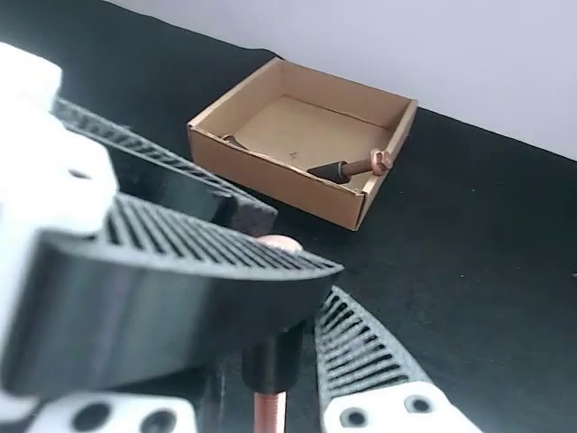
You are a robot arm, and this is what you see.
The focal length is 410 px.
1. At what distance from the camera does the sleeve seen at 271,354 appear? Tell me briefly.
The depth is 11.9 cm.
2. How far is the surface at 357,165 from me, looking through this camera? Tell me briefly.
I'd say 30.4 cm.
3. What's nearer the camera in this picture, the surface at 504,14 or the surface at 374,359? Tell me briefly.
The nearer one is the surface at 374,359.
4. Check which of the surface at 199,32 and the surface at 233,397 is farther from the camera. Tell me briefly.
It's the surface at 199,32.
